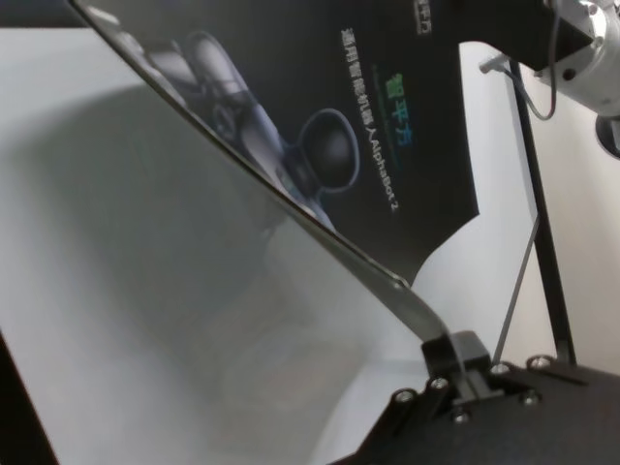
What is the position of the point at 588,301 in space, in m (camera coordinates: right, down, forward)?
(0.695, 0.149, 1.504)

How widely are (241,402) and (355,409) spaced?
0.13 meters

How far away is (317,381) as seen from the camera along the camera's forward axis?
15.45 inches

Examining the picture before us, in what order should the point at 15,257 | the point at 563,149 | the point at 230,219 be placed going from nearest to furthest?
the point at 15,257, the point at 230,219, the point at 563,149

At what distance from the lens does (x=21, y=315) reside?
0.22m

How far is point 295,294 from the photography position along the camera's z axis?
0.39 metres

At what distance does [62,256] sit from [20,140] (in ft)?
0.16

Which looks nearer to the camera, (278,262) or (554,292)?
(278,262)

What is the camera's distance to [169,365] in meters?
0.28

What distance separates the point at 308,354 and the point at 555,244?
1263 millimetres

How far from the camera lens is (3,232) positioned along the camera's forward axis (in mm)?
220

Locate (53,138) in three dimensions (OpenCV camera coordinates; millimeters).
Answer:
(-110, -44, 245)

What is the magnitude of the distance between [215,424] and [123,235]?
10.8cm

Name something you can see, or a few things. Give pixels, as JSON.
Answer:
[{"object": "poster", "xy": [368, 127]}]

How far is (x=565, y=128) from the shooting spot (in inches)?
55.04

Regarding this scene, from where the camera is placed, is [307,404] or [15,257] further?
[307,404]

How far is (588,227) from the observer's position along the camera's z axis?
145.0cm

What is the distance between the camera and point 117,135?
0.902 ft
